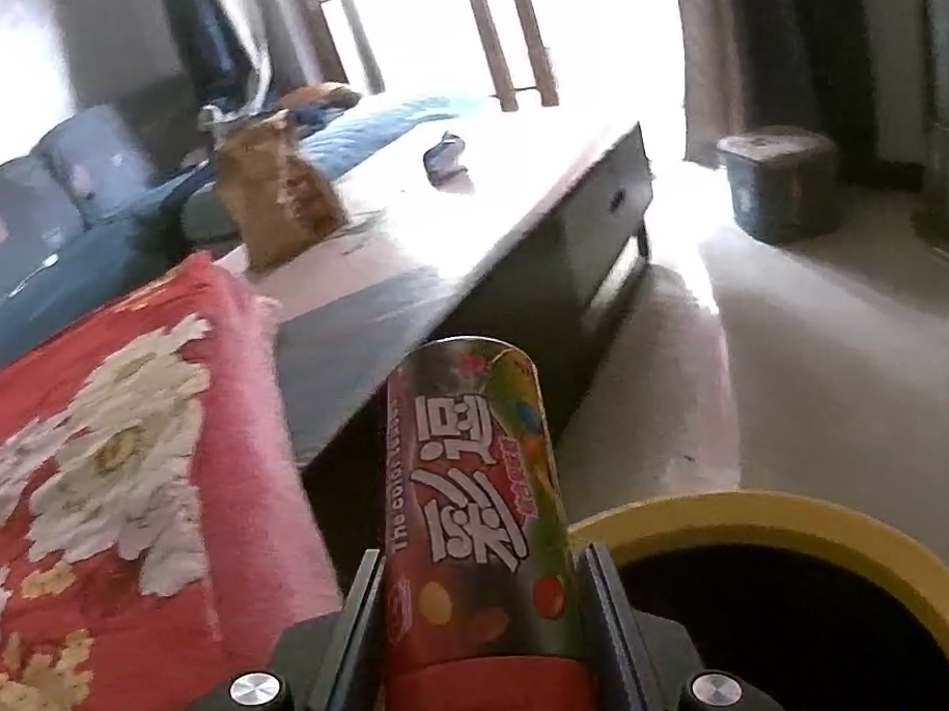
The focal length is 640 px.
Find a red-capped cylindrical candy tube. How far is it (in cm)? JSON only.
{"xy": [491, 708], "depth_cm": 8.3}
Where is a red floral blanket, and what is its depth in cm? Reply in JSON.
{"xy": [111, 515], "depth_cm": 33.0}
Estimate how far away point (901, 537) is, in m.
0.24
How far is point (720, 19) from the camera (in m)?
1.43
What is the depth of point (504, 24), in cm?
208.6
